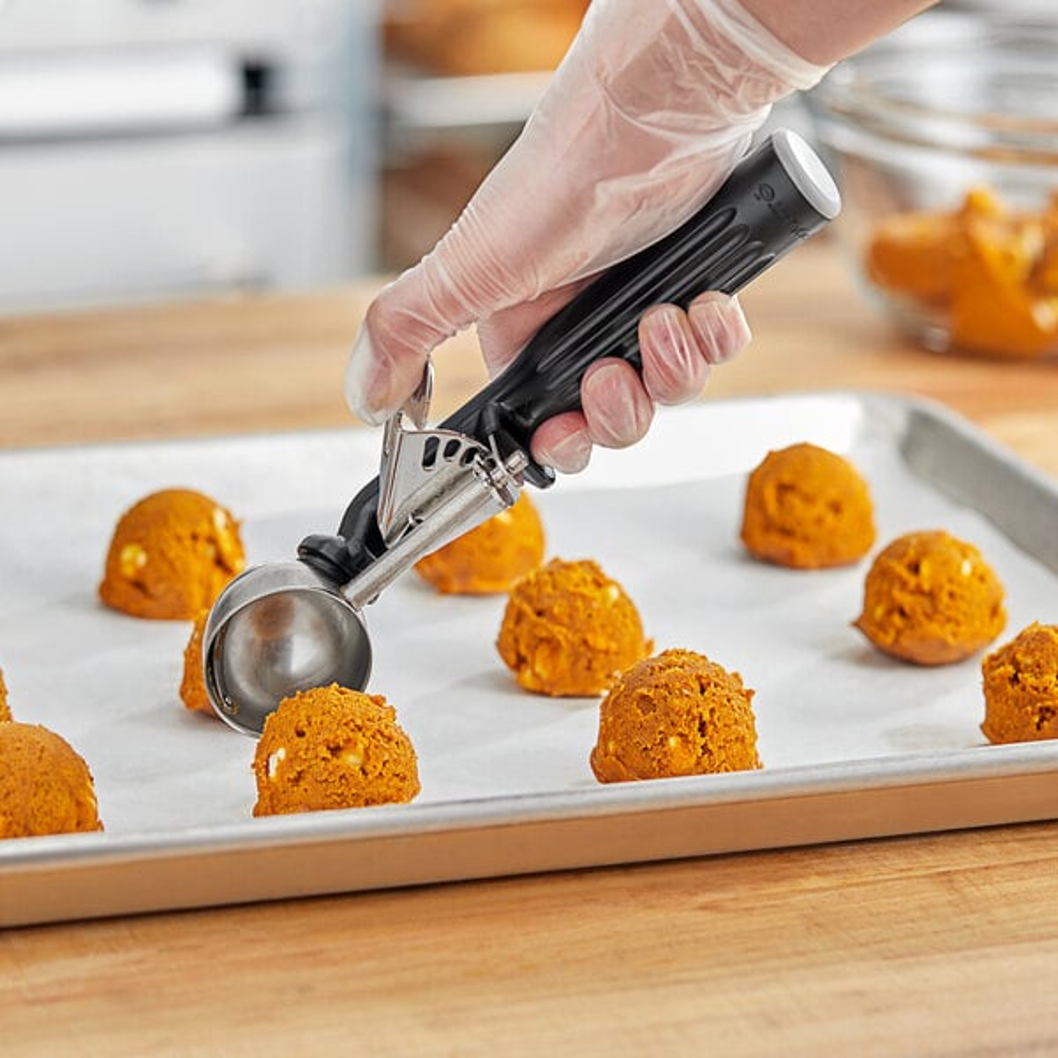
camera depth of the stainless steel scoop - 0.758 m
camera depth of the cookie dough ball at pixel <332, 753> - 0.709 m
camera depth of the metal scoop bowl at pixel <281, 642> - 0.769 m
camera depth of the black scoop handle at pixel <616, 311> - 0.751 m
